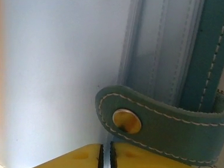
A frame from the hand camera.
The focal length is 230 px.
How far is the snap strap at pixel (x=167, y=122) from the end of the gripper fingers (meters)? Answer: 0.035
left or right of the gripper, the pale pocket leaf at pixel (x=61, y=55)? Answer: left
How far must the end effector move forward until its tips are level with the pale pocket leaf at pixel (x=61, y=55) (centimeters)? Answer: 0.7
